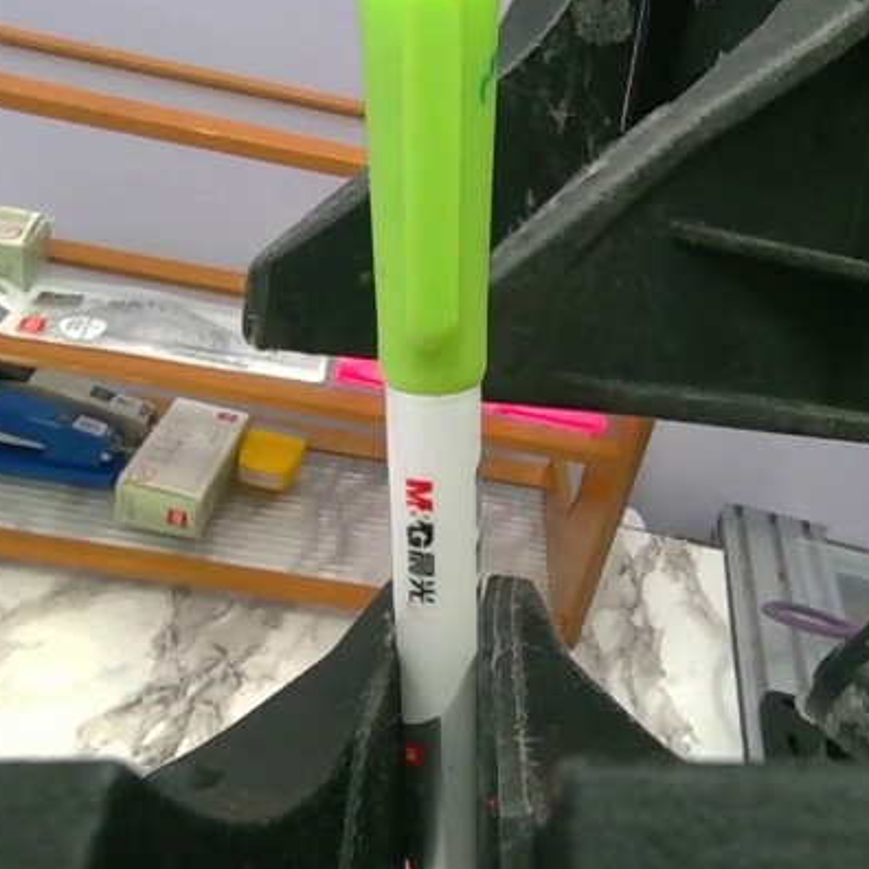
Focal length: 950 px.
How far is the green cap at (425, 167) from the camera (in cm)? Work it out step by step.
True size ≈ 1.1 cm
Edges: (369, 167), (492, 167)
Apparent size = 492 - 369 = 123 px
Depth = focal length · true size / apparent size = 950 · 1.1 / 123 = 8.5 cm
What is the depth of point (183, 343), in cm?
53.3
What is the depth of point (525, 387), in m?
0.111
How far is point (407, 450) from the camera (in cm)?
9.9
